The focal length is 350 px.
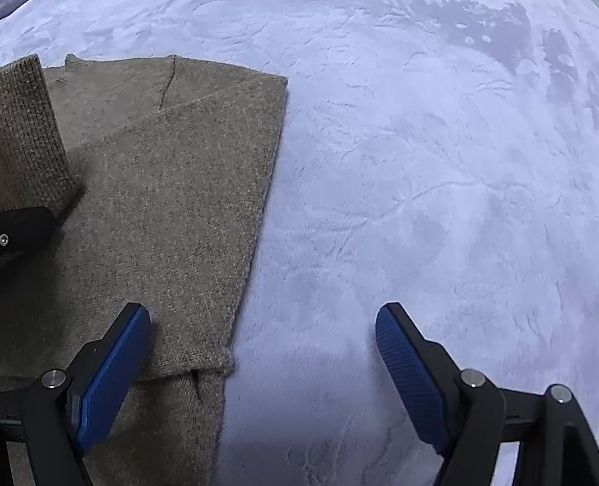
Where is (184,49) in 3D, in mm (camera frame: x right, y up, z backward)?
(-80, 139, -210)

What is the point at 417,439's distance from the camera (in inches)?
4.71

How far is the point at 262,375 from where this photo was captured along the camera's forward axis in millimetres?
131

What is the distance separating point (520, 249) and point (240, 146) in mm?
158

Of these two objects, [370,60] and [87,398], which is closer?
[87,398]

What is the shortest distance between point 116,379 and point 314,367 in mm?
77

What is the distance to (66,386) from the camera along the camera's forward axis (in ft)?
0.215

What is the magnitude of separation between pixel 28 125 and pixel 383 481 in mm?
214

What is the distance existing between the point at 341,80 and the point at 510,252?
0.142 m

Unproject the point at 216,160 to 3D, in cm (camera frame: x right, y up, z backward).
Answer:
(-4.1, 4.1, -16.5)

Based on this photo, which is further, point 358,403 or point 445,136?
point 445,136

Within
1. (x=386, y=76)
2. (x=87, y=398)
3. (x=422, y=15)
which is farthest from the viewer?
(x=422, y=15)

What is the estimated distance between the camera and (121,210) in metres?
0.156

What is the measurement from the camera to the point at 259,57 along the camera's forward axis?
204mm

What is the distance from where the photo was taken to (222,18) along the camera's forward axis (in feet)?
0.723

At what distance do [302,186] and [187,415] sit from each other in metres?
0.117

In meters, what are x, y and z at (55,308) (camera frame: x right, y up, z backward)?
(-0.112, -0.033, -0.130)

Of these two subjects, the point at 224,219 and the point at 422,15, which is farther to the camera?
the point at 422,15

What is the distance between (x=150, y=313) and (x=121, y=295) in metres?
0.018

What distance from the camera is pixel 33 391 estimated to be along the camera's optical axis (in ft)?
0.197

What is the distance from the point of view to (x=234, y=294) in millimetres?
139

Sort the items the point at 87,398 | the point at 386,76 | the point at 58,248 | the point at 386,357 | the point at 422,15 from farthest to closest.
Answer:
the point at 422,15, the point at 386,76, the point at 58,248, the point at 386,357, the point at 87,398

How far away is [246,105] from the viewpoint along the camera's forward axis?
176mm
